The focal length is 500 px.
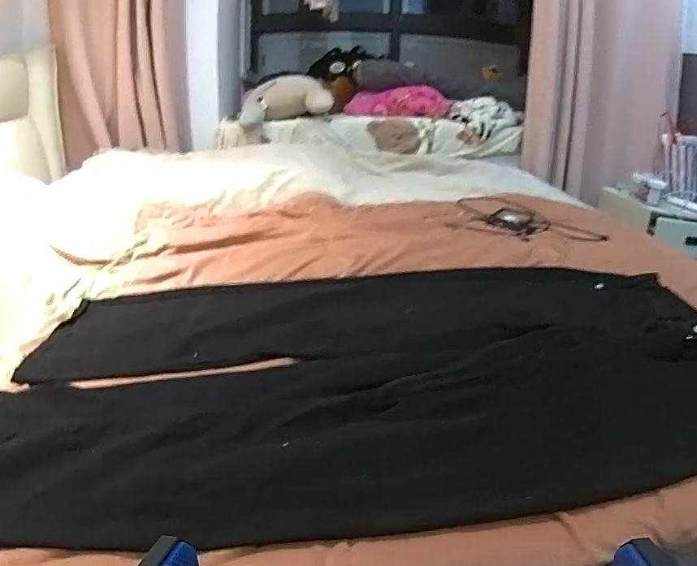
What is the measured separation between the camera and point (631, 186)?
5.491 feet

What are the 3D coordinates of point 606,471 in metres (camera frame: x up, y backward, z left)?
(-0.145, -0.334, -0.207)

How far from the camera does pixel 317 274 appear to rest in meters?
0.775

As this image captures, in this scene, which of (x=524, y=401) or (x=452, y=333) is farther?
(x=452, y=333)

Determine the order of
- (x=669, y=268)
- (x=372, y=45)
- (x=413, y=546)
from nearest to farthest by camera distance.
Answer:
(x=413, y=546), (x=669, y=268), (x=372, y=45)

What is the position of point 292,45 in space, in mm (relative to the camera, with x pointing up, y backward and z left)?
(1293, -2439, 321)

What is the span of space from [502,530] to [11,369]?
0.629 metres

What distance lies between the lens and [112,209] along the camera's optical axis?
1.093 meters

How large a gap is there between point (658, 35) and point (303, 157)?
1.554 meters

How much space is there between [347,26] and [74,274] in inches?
84.58

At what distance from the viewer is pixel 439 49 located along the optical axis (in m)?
2.478

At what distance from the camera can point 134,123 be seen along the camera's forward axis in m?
1.637

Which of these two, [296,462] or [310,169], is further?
[310,169]

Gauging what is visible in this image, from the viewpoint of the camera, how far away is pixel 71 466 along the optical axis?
364mm

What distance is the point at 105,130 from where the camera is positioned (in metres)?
1.623

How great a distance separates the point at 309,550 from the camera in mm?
294

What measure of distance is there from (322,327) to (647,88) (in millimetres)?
1849

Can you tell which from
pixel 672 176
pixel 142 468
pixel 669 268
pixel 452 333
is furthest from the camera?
pixel 672 176

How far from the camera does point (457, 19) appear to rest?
7.885ft

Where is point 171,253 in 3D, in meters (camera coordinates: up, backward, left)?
(0.066, -0.901, 0.336)

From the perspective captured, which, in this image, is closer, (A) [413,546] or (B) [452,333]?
(A) [413,546]

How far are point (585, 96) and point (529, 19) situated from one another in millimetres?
886

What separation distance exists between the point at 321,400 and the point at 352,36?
245.9cm
